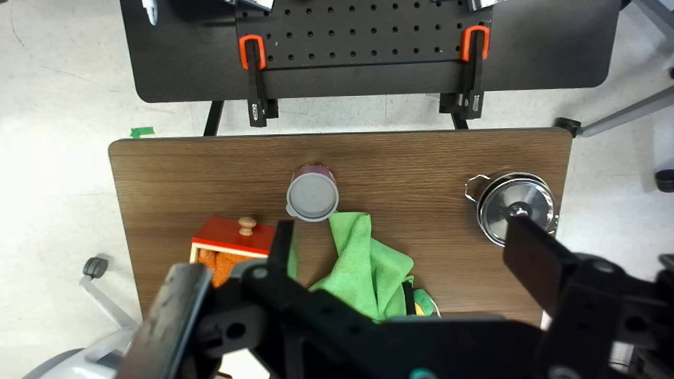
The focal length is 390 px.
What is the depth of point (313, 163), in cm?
54.0
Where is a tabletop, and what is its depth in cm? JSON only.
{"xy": [210, 178], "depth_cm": 53.9}
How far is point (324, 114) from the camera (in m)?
1.235
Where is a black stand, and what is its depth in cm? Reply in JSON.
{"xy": [368, 83], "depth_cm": 50.4}
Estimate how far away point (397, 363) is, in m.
0.072
